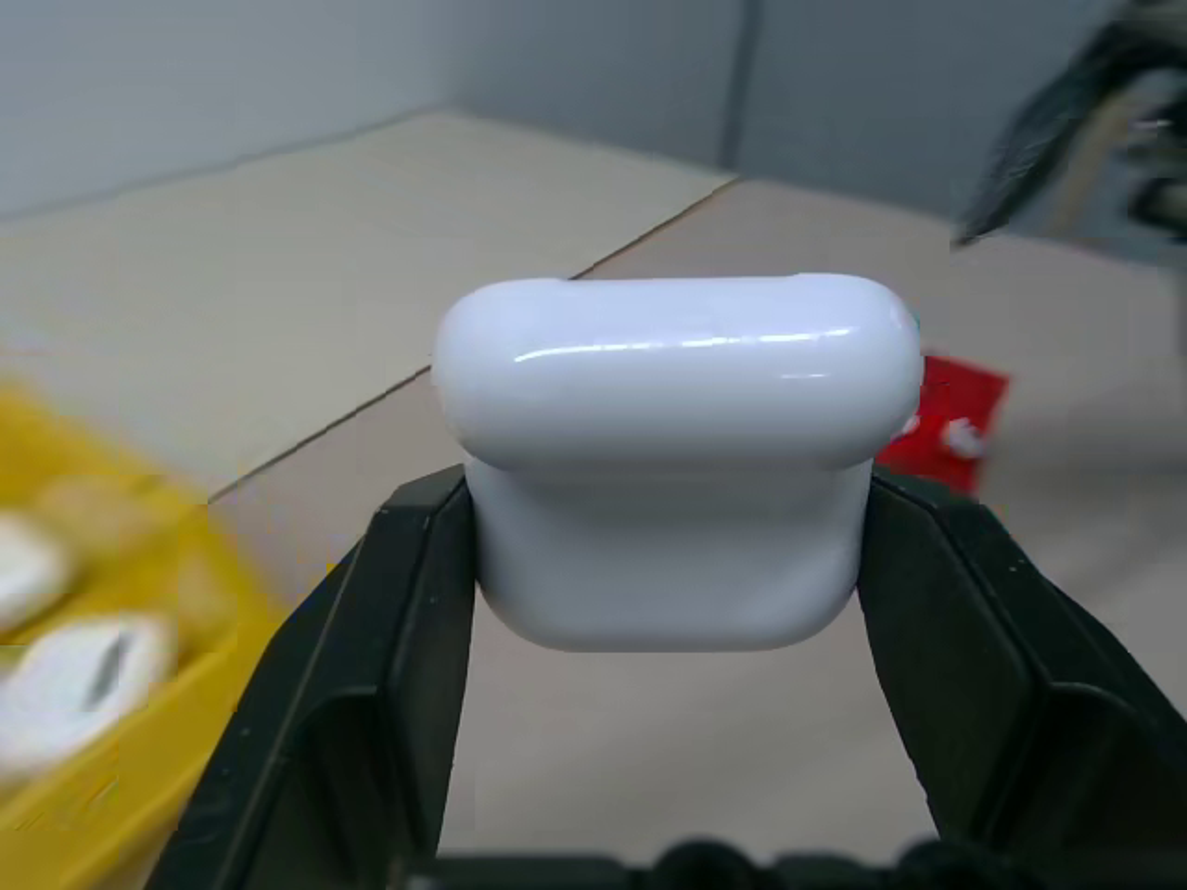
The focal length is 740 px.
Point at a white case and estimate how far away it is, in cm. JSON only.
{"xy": [677, 455], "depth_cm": 7.6}
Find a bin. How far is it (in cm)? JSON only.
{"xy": [93, 744], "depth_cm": 16.3}
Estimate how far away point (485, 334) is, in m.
0.075
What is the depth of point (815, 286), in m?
0.078
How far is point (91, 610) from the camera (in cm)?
24.3
